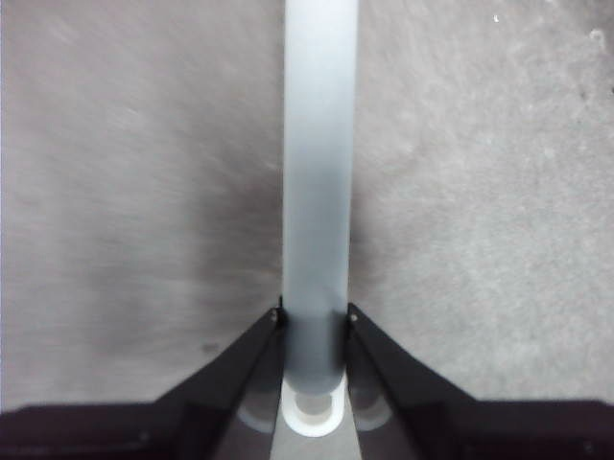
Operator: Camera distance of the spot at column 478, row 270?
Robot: 24.0 cm
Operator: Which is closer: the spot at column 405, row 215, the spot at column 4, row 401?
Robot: the spot at column 4, row 401
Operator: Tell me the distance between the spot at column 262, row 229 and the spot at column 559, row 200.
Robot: 17.7 cm
